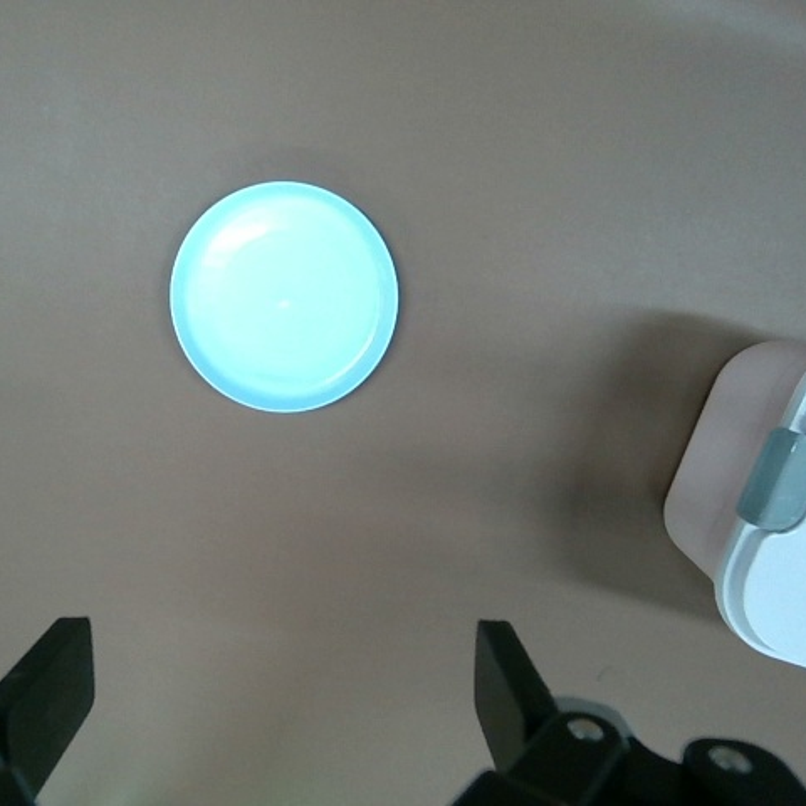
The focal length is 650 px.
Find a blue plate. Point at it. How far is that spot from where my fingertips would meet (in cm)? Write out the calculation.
Where the fingertips would meet: at (283, 656), depth ~ 16.4 cm
Blue plate: at (282, 286), depth ~ 53.6 cm
Forward = object depth - fingertip depth = 53.6 - 16.4 = 37.2 cm
Right of the fingertips ~ -2.4 cm
Down from the fingertips ~ -16.4 cm
Total distance = sqrt(forward**2 + right**2 + down**2) = sqrt(37.2**2 + (-2.4)**2 + (-16.4)**2) = 40.7 cm
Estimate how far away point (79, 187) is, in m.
0.531
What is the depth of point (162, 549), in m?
0.595
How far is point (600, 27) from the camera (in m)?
0.502
